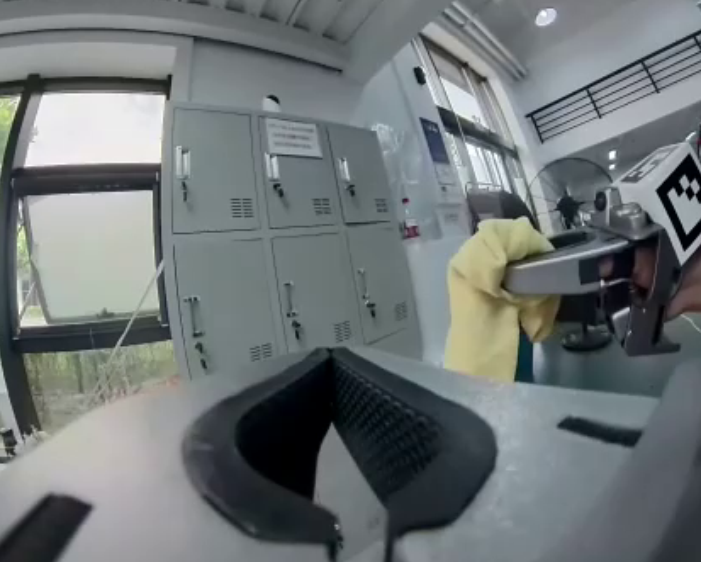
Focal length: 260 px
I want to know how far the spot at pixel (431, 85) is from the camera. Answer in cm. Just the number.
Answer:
284.5
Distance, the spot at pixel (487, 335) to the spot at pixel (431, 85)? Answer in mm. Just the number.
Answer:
3921
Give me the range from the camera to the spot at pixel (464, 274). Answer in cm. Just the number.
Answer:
19.9
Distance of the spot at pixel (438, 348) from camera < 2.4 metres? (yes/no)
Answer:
yes
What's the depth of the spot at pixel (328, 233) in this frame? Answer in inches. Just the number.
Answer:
35.5
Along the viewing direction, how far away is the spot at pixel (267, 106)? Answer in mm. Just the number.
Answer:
803
